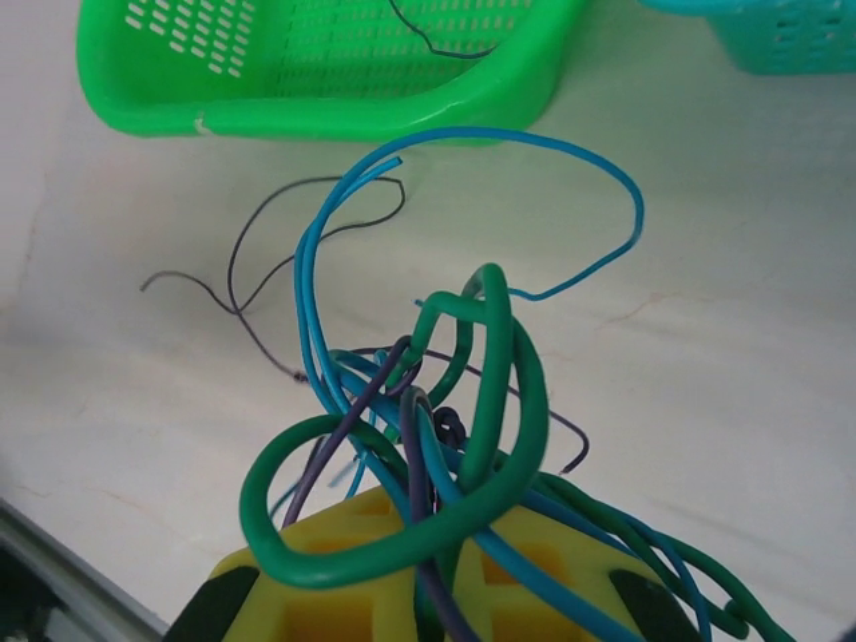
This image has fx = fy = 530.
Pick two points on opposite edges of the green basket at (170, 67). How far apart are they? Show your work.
Actual size ≈ 24.1 cm
Edges: (79, 70), (559, 70)
Size in the image = 559 − 79 = 480 px
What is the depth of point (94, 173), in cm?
41.9
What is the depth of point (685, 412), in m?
0.22
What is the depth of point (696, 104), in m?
0.23
